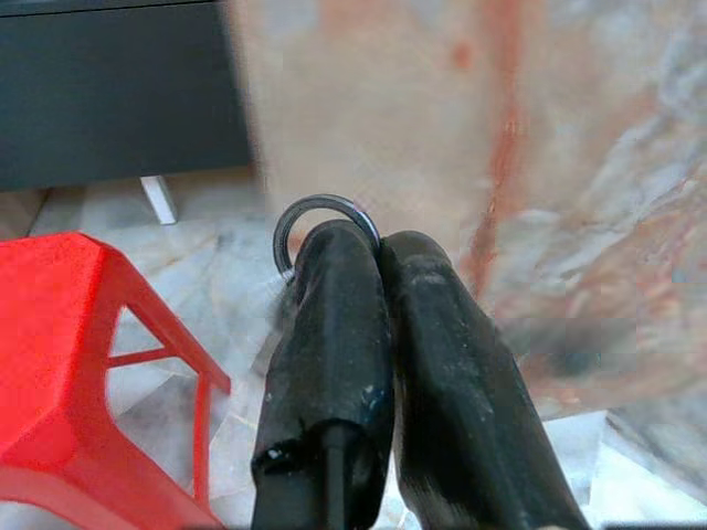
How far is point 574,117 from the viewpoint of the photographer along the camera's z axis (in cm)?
25.3

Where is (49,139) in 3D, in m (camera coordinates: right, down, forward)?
(-0.567, -0.224, 0.836)

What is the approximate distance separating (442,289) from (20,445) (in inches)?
16.29

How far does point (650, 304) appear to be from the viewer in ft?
1.299

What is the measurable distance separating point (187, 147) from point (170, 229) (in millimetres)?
362

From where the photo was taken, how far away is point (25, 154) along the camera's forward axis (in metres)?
0.846

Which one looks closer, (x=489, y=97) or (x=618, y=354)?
(x=489, y=97)

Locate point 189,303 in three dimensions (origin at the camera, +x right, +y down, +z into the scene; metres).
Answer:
(-0.361, 0.101, 0.997)

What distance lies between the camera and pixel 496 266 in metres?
0.323

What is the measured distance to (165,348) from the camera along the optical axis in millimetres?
668

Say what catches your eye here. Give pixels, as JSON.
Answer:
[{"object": "metal key ring", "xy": [283, 237]}]

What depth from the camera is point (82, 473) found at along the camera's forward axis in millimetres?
371

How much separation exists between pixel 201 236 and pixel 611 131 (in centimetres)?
103.8

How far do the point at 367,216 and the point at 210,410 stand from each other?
781mm

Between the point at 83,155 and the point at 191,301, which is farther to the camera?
the point at 191,301

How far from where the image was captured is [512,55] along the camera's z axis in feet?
0.731

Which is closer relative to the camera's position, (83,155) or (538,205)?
(538,205)

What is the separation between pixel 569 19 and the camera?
0.707 ft
